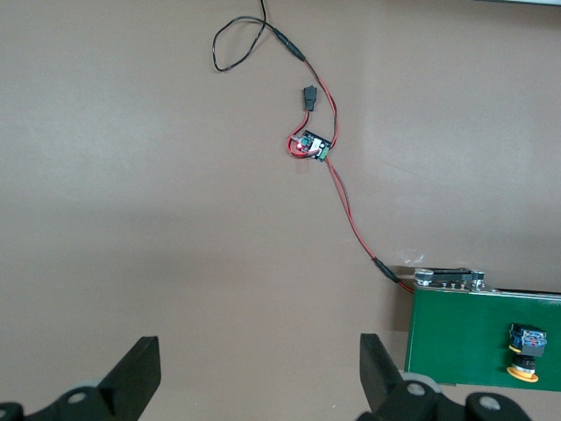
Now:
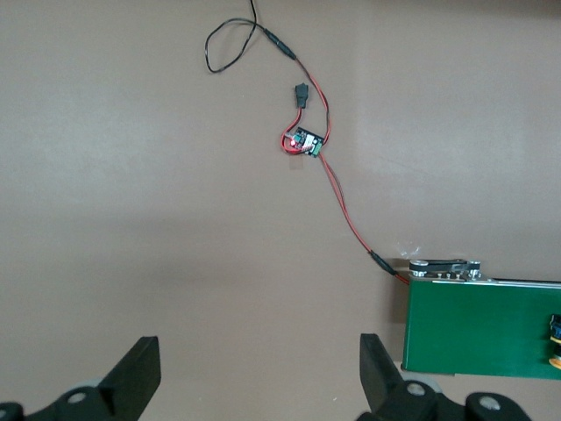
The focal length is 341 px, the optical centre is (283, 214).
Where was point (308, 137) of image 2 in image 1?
[315, 140]
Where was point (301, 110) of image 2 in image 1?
[309, 113]
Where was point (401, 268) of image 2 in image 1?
[405, 276]
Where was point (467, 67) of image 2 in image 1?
[477, 75]
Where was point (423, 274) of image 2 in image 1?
[428, 283]
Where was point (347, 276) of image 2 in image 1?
[350, 283]
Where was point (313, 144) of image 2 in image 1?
[320, 148]
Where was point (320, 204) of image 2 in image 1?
[325, 209]
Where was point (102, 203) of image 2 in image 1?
[100, 201]
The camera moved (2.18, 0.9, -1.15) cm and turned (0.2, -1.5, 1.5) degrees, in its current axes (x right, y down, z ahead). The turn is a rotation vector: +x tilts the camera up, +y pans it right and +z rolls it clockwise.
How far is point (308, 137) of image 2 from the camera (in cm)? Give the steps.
In image 1: (315, 140)
Lens distortion: small
Without the rotation = (315, 140) rotated by (-0.2, 1.5, -1.5) degrees = (322, 140)
Shift in x = 322 - 308 = 14 px
Pixels from centre = 322 - 283 = 39 px
Depth = (focal length * move right - pixels from centre * move ahead) / shift = (341 * 2.18 - 39 * (-1.15)) / 14 = (743.38 - (-44.85)) / 14 = 788.23 / 14 = 56.3 cm
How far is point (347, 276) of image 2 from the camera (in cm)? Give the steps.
In image 1: (350, 283)
Lens distortion: small
Without the rotation = (350, 283) rotated by (-0.2, 1.5, -1.5) degrees = (361, 283)
Shift in x = 361 - 347 = 14 px
Pixels from centre = 361 - 283 = 78 px
Depth = (focal length * move right - pixels from centre * move ahead) / shift = (341 * 2.18 - 78 * (-1.15)) / 14 = (743.38 - (-89.7)) / 14 = 833.08 / 14 = 59.5 cm
